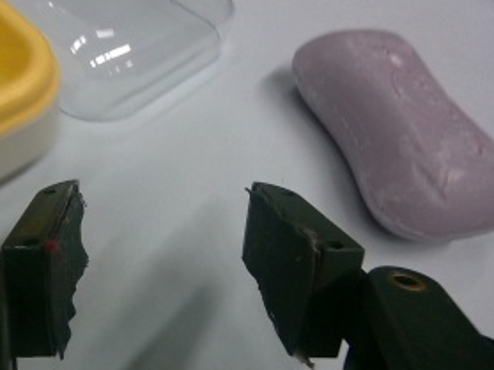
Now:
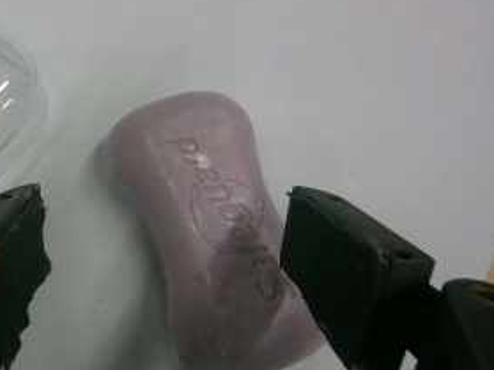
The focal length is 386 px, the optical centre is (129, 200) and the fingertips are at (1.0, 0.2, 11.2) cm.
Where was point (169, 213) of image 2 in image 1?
[372, 92]
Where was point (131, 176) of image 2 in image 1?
[330, 69]
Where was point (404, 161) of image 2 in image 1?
out of view
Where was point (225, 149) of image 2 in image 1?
[411, 57]
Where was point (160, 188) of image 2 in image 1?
[361, 75]
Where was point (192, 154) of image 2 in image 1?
[385, 56]
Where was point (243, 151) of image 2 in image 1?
[423, 63]
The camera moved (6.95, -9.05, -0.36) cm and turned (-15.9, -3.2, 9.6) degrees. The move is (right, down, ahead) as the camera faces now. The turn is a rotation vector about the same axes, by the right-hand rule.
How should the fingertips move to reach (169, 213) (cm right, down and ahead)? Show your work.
Match in image 1: (372, 92)
Lens distortion: small
Without the rotation = (372, 92) rotated by (15.9, 3.2, -9.6) degrees = (408, -96)
Shift in y = -96 − 213 = -309 px
Pixels from centre = -96 − 200 = -296 px
Depth = (focal length × move down − pixels from centre × move ahead) ÷ shift = (386 × (-9.05) − (-296) × (-0.36)) ÷ (-309) = (-3493.3 − 106.56) ÷ (-309) = -3599.86 ÷ (-309) = 11.7 cm
Right of the camera = (x − centre x) × depth ÷ focal length = (169 − 129) × 11.7 ÷ 386 = 1.2 cm
Down from the camera = (y − centre y) × depth ÷ focal length = (213 − 200) × 11.7 ÷ 386 = 0.4 cm
From the fingertips = (right, down, depth) − fingertips = (1.2, 0.4, 11.7) − (1.0, 0.2, 11.2) = (0.2, 0.2, 0.5) cm
Between the fingers? yes
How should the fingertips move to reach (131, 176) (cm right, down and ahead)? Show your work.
Match in image 1: (330, 69)
Lens distortion: small
Without the rotation = (330, 69) rotated by (15.9, 3.2, -9.6) degrees = (355, -117)
Shift in y = -117 − 176 = -293 px
Pixels from centre = -117 − 200 = -317 px
Depth = (focal length × move down − pixels from centre × move ahead) ÷ shift = (386 × (-9.05) − (-317) × (-0.36)) ÷ (-293) = (-3493.3 − 114.12) ÷ (-293) = -3607.42 ÷ (-293) = 12.3 cm
Right of the camera = (x − centre x) × depth ÷ focal length = (131 − 129) × 12.3 ÷ 386 = 0.1 cm
Down from the camera = (y − centre y) × depth ÷ focal length = (176 − 200) × 12.3 ÷ 386 = -0.8 cm
From the fingertips = (right, down, depth) − fingertips = (0.1, -0.8, 12.3) − (1.0, 0.2, 11.2) = (-0.9, -1.0, 1.1) cm
Between the fingers? maybe
